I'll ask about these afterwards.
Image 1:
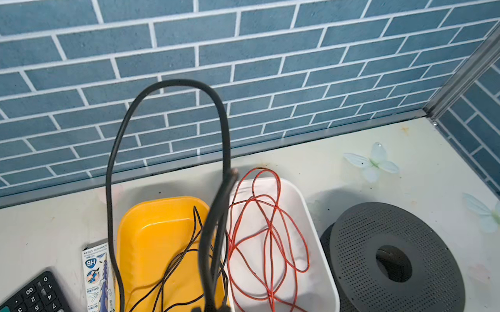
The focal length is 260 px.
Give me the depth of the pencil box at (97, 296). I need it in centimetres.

38.9 centimetres

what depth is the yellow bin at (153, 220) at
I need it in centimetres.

47.5 centimetres

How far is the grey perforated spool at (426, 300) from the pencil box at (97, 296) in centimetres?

51.3 centimetres

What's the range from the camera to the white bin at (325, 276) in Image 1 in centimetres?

43.2 centimetres

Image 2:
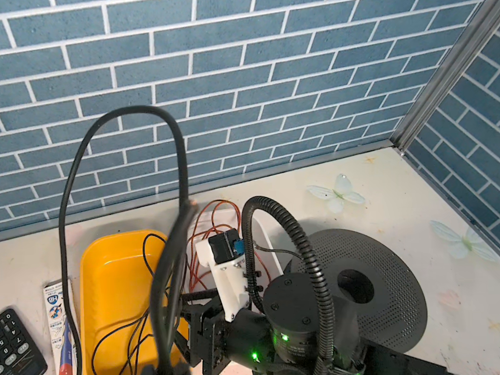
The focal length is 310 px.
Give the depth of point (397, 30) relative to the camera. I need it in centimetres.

67.6 centimetres

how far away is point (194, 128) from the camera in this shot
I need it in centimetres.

60.8 centimetres

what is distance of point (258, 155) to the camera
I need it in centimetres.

76.7 centimetres

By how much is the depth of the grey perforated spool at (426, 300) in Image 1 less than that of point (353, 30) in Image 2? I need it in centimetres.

19.5 centimetres

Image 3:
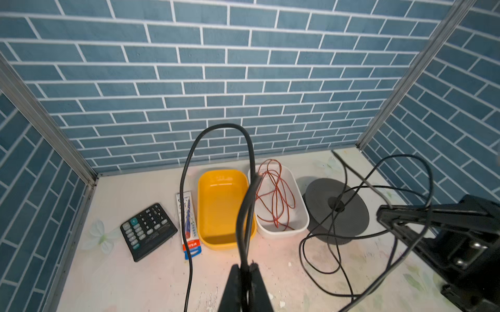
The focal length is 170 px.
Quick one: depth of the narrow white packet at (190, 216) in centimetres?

54.6 centimetres

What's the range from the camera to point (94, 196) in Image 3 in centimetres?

57.7 centimetres

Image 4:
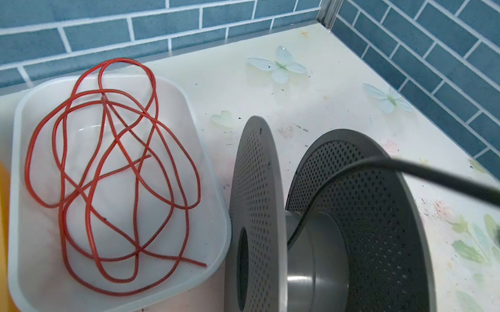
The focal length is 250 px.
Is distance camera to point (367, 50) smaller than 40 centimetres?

no

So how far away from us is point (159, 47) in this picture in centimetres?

48.3 centimetres

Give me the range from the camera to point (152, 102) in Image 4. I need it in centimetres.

31.1 centimetres

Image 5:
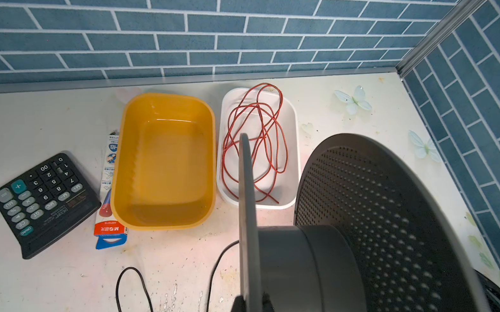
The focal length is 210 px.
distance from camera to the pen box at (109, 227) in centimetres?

35.9 centimetres

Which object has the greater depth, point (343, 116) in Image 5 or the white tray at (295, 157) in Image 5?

point (343, 116) in Image 5

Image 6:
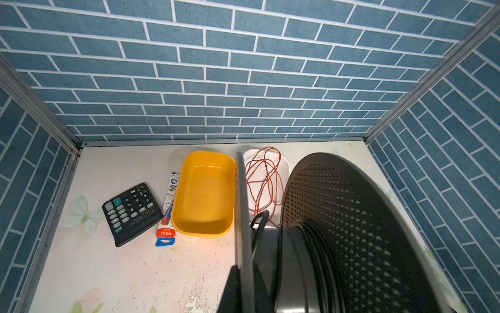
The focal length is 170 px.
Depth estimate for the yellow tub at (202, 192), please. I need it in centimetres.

55.5 centimetres

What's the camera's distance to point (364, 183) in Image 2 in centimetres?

80.9 centimetres

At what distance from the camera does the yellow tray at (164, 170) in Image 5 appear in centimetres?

43.2 centimetres

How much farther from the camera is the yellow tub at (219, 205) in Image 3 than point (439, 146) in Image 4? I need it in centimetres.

12.0 centimetres

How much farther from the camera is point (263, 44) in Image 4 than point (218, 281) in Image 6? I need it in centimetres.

9.4 centimetres

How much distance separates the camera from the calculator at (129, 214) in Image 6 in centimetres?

47.3 centimetres

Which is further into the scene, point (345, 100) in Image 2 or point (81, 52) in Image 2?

point (345, 100) in Image 2

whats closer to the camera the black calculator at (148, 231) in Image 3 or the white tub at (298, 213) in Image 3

the black calculator

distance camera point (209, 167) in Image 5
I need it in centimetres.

42.8 centimetres

